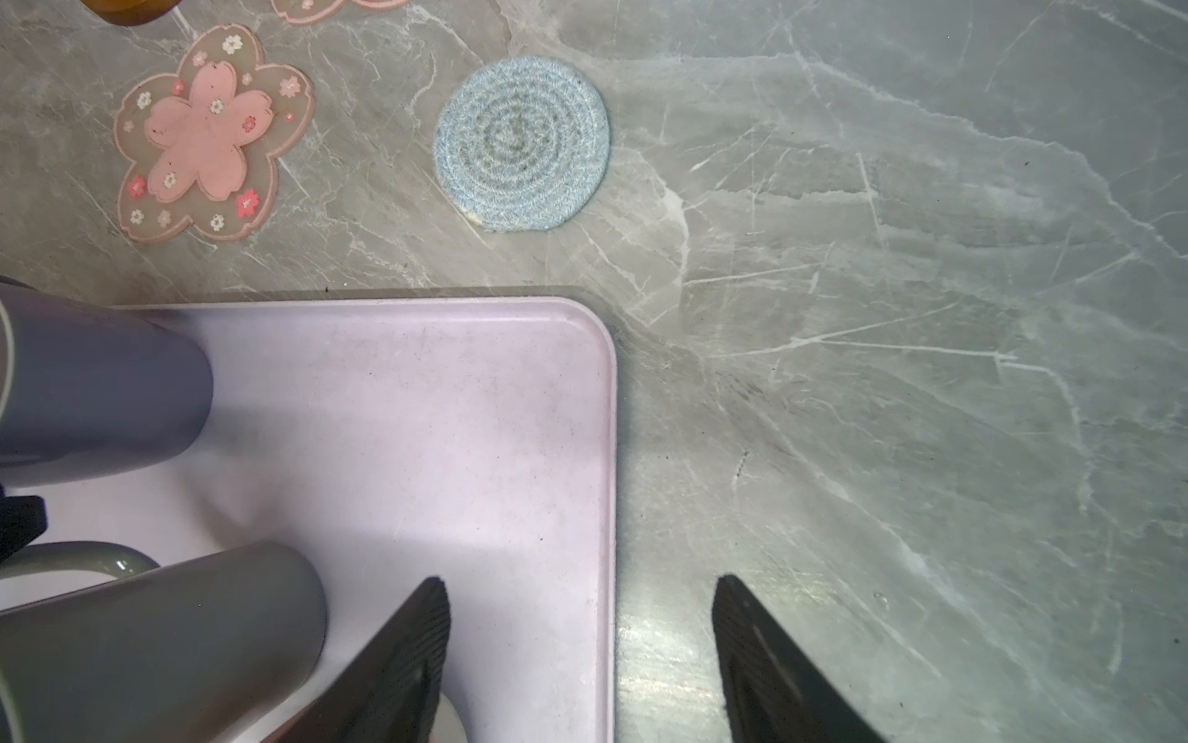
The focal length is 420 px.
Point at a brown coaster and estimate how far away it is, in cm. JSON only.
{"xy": [208, 125], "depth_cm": 28.6}
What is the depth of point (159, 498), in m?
0.246
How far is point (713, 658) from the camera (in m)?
0.195
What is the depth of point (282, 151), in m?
0.275
